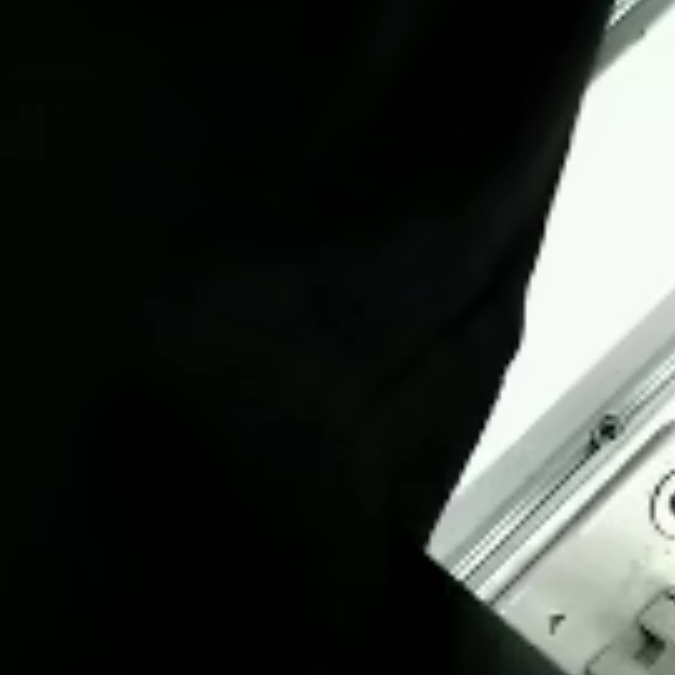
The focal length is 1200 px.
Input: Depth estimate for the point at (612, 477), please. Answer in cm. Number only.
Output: 32.4
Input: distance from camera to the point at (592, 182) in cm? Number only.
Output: 30.7
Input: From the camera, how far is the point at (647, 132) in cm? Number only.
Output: 31.0
